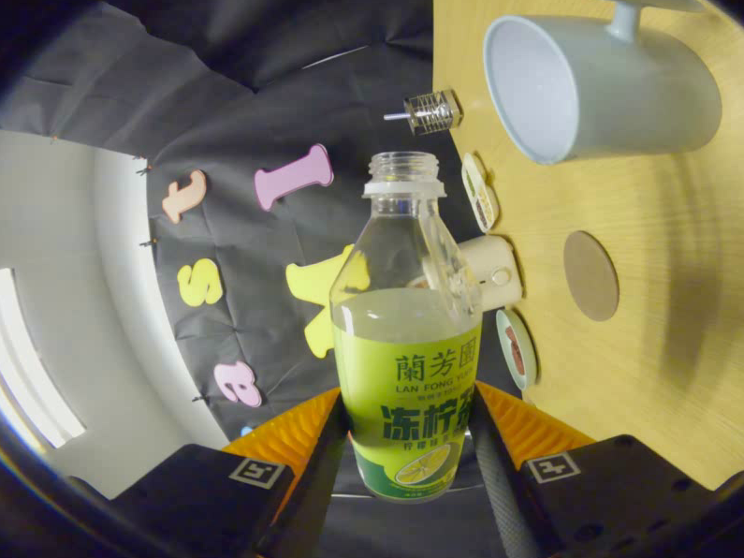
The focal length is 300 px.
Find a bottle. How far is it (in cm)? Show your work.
Pixel: (403, 291)
Endpoints: (335, 334), (481, 319)
Size in pixels = √((481 - 335)² + (334 - 319)²) = 147 px
True size ≈ 5.1 cm
Depth = focal length · true size / size in pixels = 300 · 5.1 / 147 = 10.4 cm
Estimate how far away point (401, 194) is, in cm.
10.3
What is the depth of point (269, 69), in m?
0.74
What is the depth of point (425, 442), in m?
0.10
